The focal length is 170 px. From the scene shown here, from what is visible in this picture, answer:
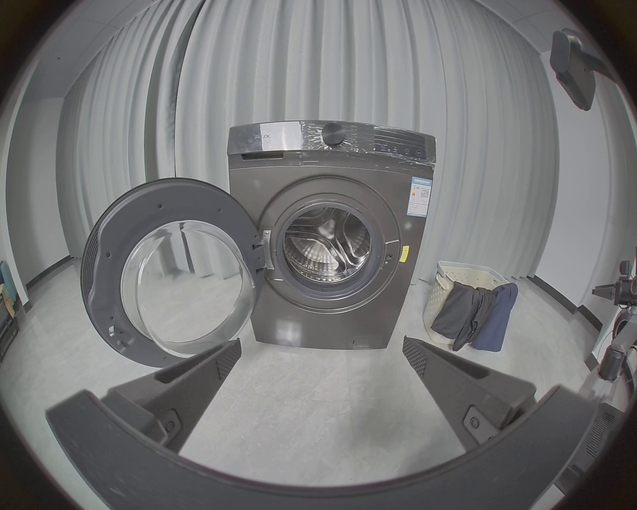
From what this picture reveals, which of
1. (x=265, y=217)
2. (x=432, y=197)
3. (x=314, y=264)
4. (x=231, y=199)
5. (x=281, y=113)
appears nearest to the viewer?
(x=231, y=199)

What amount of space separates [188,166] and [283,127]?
0.934 m

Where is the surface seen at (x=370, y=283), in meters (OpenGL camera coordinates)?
(0.172, -0.094, -0.549)

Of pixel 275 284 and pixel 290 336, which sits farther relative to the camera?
pixel 290 336

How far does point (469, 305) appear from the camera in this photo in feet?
1.744

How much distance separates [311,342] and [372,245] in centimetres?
46.8

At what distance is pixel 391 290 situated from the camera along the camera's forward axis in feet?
1.820

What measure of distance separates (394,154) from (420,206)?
0.539 feet

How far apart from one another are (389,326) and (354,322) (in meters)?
0.147

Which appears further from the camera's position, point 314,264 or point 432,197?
point 432,197

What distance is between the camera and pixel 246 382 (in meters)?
0.537

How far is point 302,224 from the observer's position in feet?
1.849

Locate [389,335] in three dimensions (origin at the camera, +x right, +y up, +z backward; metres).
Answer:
(0.298, -0.338, -0.647)

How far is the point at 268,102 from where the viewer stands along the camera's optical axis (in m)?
0.741

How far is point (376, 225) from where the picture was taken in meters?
0.478

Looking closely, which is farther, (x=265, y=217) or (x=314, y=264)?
(x=314, y=264)

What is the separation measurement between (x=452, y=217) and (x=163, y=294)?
206.2cm

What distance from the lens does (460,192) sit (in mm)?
881

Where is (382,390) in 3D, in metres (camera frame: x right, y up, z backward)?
(0.240, -0.510, -0.521)

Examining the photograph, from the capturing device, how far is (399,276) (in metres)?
0.534

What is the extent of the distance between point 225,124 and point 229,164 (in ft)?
2.452

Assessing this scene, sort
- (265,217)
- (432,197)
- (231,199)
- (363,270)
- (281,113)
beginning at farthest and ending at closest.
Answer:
(432,197), (281,113), (363,270), (265,217), (231,199)

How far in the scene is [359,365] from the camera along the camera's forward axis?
0.630 metres
